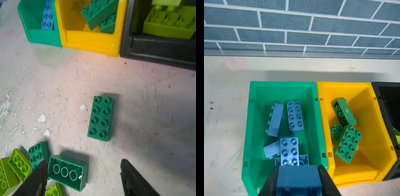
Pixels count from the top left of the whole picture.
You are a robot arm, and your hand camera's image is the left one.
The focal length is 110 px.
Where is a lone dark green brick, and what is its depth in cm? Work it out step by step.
Pixel: (100, 119)
Edge pixels: (90, 116), (111, 119)
Span in pixels = √((111 - 90)² + (119 - 116)²) = 21 px
True span ≈ 3.3 cm
Distance from the camera = focal length · true span / span in pixels = 110 · 3.3 / 21 = 17.3 cm
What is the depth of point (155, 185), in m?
0.143
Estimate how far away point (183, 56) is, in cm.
13.0
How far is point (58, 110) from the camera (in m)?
0.234
